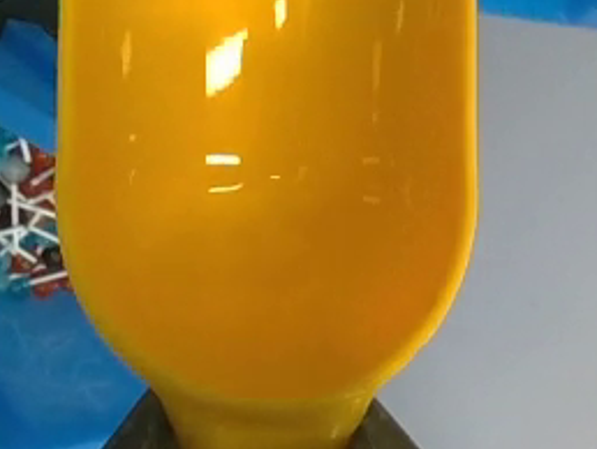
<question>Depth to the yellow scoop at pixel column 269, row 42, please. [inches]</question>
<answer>4.2 in</answer>
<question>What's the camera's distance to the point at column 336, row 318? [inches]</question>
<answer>4.4 in</answer>
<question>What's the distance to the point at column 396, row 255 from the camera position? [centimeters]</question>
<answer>11.2 cm</answer>
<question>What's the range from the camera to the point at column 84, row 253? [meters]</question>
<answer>0.115 m</answer>
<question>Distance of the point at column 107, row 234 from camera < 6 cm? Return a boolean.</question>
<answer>false</answer>
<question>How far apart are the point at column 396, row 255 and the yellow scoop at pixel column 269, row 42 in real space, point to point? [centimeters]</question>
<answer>3.0 cm</answer>
